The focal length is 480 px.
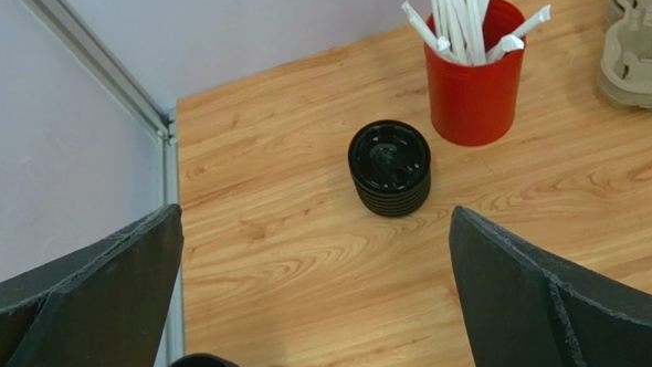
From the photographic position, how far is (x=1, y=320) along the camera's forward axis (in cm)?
6.5

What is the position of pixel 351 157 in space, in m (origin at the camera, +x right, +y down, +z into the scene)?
(0.028, -0.029, 0.524)

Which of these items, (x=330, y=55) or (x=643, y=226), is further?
(x=330, y=55)

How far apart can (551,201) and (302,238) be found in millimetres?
297

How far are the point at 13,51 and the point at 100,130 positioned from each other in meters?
0.15

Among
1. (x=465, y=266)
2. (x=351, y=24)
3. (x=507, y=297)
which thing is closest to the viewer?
(x=507, y=297)

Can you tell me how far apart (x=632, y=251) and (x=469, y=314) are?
468 mm

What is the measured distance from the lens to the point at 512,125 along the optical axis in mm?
606

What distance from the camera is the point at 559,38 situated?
651 millimetres

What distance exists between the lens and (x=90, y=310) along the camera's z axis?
0.293ft

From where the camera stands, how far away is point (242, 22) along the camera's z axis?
67.0 centimetres

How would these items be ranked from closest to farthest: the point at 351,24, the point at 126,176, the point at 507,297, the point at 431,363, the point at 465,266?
the point at 507,297 < the point at 465,266 < the point at 431,363 < the point at 126,176 < the point at 351,24

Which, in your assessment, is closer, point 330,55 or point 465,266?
point 465,266

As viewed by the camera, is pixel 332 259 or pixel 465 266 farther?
pixel 332 259

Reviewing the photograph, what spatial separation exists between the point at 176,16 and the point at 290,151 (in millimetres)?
244

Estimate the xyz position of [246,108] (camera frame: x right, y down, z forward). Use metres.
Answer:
(-0.122, -0.115, 0.726)

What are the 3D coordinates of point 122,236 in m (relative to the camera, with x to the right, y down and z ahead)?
(-0.048, 0.012, 0.112)

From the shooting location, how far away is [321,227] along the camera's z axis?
604 millimetres

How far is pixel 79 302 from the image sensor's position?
85 millimetres

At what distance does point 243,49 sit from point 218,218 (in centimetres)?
25.9

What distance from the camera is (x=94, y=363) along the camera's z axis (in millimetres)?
92

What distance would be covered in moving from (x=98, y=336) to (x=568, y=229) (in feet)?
1.76

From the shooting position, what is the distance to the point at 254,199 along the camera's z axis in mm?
646
